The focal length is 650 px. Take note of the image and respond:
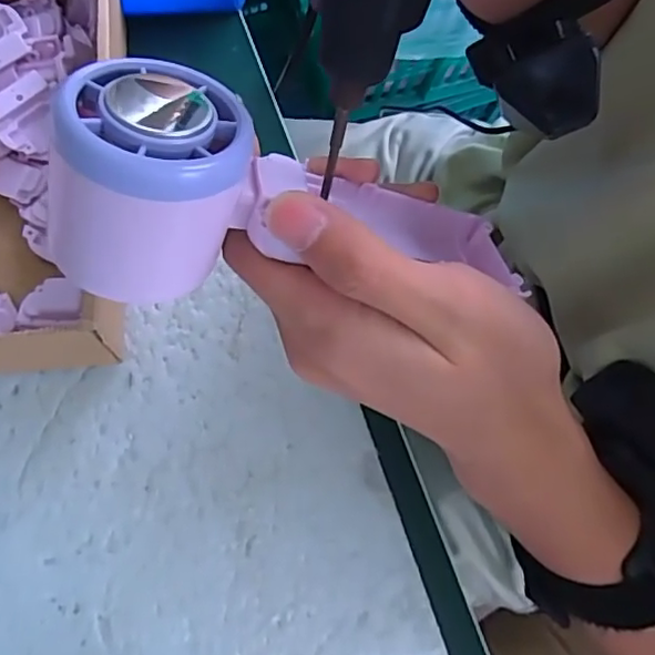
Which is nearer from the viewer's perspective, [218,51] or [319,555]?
[319,555]

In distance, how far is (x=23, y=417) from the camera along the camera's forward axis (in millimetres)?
302

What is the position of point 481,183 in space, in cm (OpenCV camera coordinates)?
(10.7, -10.4, 45.4)

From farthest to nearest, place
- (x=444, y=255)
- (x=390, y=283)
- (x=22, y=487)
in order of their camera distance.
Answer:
1. (x=22, y=487)
2. (x=444, y=255)
3. (x=390, y=283)

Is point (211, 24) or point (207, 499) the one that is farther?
point (211, 24)

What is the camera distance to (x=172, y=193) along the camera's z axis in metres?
0.161

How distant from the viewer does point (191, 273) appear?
0.651ft

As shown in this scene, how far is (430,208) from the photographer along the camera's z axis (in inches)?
9.81

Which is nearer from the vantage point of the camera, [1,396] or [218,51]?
[1,396]

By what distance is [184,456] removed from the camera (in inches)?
12.13

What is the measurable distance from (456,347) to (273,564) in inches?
6.19

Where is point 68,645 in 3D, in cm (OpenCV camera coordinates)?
(-10.9, 12.8, 29.3)

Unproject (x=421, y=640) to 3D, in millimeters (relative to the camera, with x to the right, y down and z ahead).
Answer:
(38, 128, 311)

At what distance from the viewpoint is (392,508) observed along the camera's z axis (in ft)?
1.045

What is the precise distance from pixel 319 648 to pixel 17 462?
0.154 meters

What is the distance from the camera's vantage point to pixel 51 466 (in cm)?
30.1

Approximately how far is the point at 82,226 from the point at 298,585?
193mm

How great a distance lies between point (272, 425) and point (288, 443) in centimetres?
1.1

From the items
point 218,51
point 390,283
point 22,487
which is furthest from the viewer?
point 218,51

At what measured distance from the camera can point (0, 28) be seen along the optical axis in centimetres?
29.0

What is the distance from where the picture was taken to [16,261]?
0.307m

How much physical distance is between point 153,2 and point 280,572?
29.6cm

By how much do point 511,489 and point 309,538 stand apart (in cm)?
10.2
